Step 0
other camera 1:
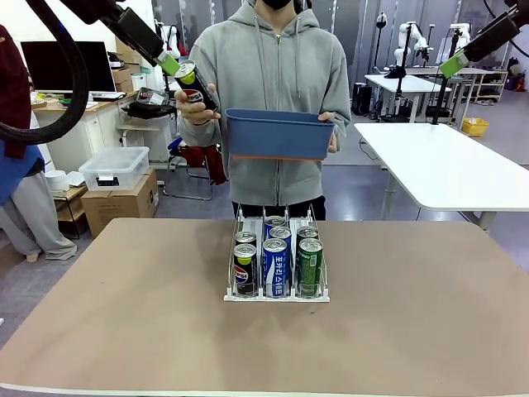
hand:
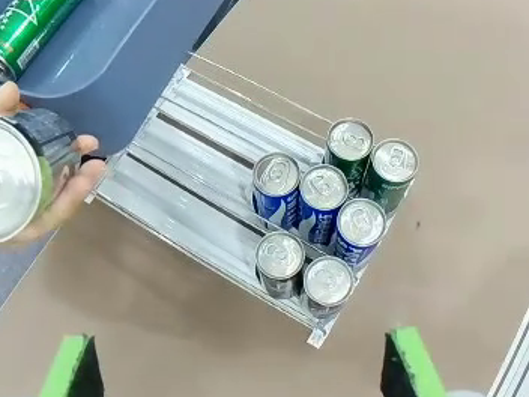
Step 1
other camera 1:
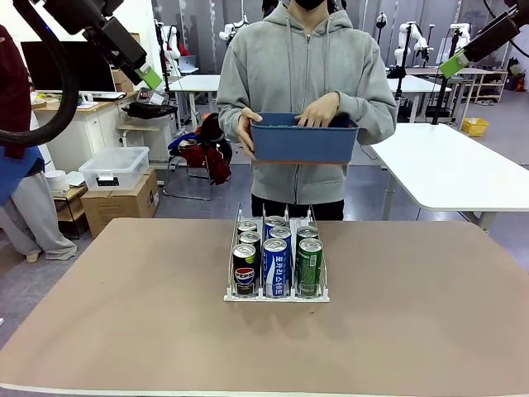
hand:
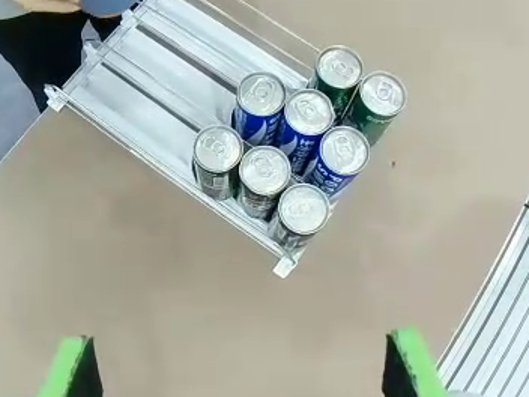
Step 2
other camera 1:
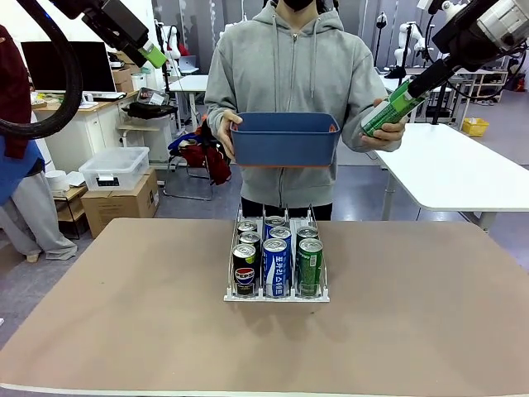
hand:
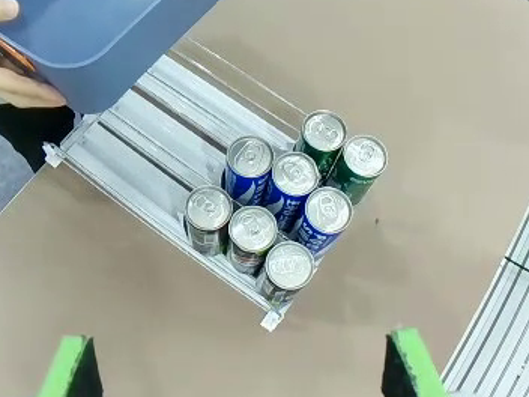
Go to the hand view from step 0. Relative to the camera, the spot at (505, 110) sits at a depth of 75 cm.
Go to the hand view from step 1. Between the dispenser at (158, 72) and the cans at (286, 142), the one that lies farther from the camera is the dispenser.
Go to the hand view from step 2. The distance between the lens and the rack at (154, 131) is 73 cm.
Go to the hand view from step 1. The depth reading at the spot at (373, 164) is 69 cm.
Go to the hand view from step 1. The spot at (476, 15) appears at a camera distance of 76 cm.
